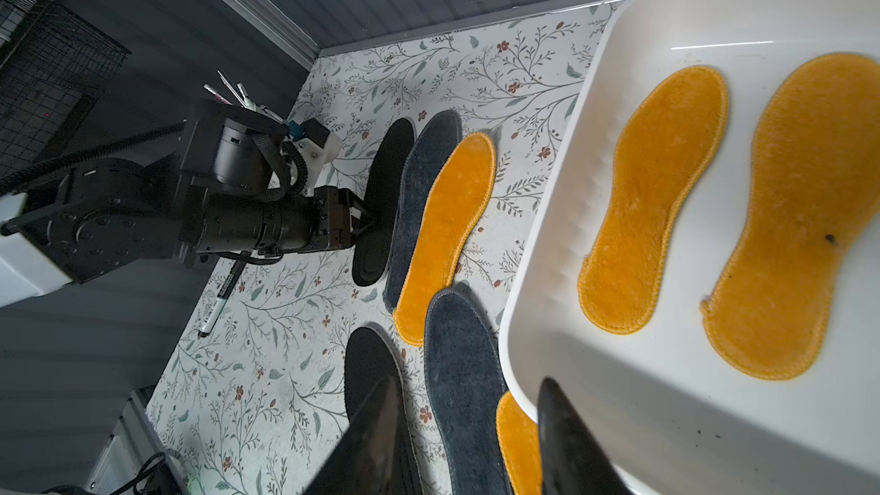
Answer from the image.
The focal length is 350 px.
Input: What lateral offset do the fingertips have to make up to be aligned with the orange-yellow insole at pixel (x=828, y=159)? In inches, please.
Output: right 9.8 inches
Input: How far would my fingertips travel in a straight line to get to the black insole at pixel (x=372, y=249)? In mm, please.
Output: approximately 381 millimetres
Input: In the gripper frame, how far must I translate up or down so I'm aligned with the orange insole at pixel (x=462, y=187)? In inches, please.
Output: down 3.3 inches
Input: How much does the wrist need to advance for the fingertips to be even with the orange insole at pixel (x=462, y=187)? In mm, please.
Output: approximately 313 millimetres
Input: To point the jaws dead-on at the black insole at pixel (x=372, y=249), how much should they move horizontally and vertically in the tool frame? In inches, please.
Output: left 5.1 inches, down 6.7 inches
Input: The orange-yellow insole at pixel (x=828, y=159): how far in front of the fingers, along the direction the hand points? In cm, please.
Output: approximately 16.8 centimetres
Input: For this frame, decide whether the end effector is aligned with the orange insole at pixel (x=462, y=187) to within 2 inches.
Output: no
